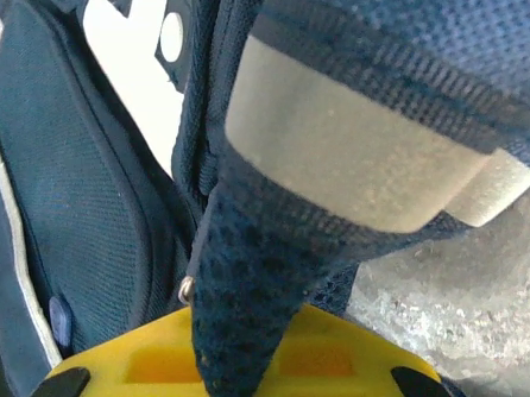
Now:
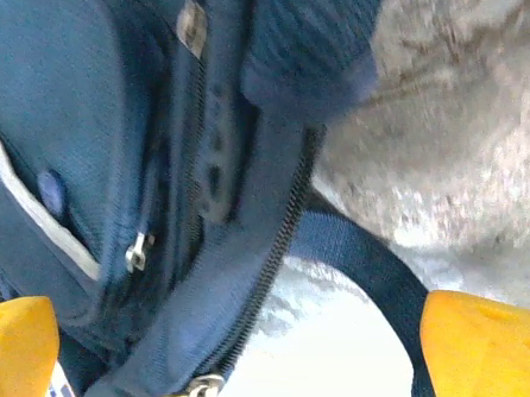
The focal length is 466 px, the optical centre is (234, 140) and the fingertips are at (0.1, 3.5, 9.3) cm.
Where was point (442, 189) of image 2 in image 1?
[483, 305]
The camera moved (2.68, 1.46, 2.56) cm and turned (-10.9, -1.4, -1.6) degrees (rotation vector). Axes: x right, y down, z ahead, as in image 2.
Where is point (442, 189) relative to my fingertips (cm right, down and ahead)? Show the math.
Match in image 1: (483, 305)
Lens distortion: small
Without the rotation = (483, 305) rotated by (10.9, 1.4, 1.6) degrees = (482, 219)
Disparity in x = 482 - 442 = 40 px
Pixels from centre = 482 - 234 = 248 px
Depth = (focal length * move right - pixels from centre * move ahead) / disparity = (466 * 2.68 - 248 * 2.56) / 40 = (1248.88 - 634.88) / 40 = 614 / 40 = 15.3 cm
Right of the camera = (x - centre x) * depth / focal length = (442 - 234) * 15.3 / 466 = 6.8 cm
Down from the camera = (y - centre y) * depth / focal length = (189 - 140) * 15.3 / 466 = 1.6 cm
Offset = (right, down, depth) - fingertips = (6.8, 1.6, 15.3) - (0.1, 3.5, 9.3) = (6.7, -1.9, 6.0) cm
Is that point where the fingertips would close? no
